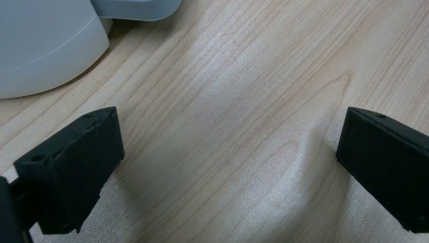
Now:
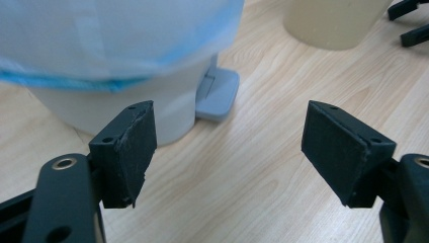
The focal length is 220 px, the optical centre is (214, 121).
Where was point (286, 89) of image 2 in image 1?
out of view
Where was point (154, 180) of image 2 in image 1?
hidden
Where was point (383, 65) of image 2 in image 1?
out of view
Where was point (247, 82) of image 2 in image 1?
out of view
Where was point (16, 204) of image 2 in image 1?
on the gripper
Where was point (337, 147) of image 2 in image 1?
on the gripper
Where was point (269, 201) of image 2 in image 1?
[283, 189]
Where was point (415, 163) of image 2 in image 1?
on the gripper
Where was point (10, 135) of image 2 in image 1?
out of view
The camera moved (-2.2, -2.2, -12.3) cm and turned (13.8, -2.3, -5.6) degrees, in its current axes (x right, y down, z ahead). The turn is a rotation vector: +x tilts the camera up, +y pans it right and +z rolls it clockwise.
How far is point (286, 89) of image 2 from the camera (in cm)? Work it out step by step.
Same point in image 1: out of view, so can't triangulate
Depth ≈ 28.7 cm
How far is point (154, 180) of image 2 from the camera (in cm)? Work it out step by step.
Same point in image 1: hidden, so can't triangulate
Depth ≈ 21.3 cm
